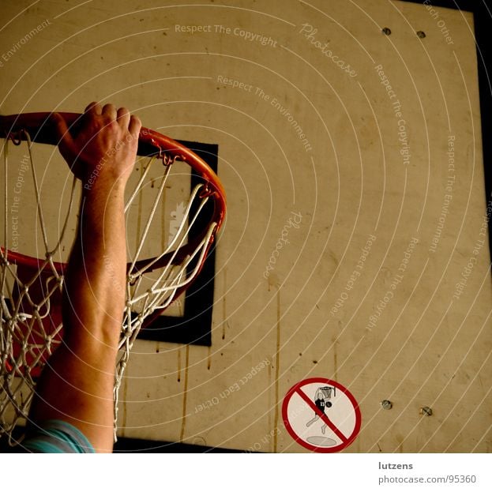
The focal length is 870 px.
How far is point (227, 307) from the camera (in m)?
1.565
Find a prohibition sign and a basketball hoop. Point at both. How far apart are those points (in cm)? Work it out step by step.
Prohibition sign: pixel (321, 417), depth ≈ 151.1 cm
Basketball hoop: pixel (39, 253), depth ≈ 148.0 cm
Gap in the image plane ≈ 56.4 cm
Depth gap = 151.1 - 148.0 = 3.1 cm
Total distance = √(gap in the image plane² + depth gap²) = √(56.4² + 3.1²) = 56.5 cm
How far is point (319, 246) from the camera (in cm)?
164.0
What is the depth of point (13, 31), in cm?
163.4
